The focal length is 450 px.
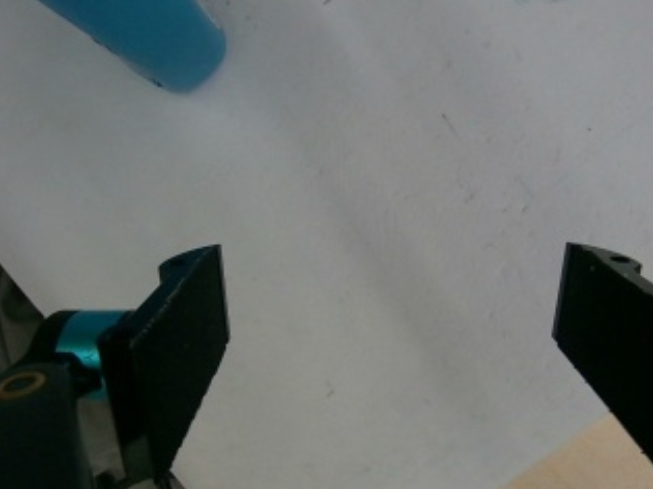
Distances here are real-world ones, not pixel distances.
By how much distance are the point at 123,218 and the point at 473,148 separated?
190 millimetres

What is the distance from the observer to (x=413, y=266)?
0.789 ft

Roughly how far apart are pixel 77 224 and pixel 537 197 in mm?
247

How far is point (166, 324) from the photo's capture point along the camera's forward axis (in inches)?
2.97

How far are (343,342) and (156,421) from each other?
180 mm

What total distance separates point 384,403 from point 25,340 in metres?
0.21

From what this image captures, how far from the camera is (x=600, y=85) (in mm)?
229

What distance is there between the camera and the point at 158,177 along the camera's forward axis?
24.2 centimetres

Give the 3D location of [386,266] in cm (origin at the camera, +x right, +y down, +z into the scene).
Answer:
(3.2, 1.2, 24.1)

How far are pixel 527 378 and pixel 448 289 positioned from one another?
0.221 ft

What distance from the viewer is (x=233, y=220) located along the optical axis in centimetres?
24.2

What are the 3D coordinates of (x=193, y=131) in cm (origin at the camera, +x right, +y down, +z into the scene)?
(-6.9, -5.9, 23.9)

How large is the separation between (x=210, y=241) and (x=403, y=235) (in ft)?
0.34

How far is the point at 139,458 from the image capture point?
6.9cm

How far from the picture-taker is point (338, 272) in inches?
9.54

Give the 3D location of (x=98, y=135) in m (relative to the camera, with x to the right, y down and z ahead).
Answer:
(-0.120, -0.057, 0.241)

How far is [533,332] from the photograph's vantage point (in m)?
0.24

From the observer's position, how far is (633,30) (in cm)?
22.6
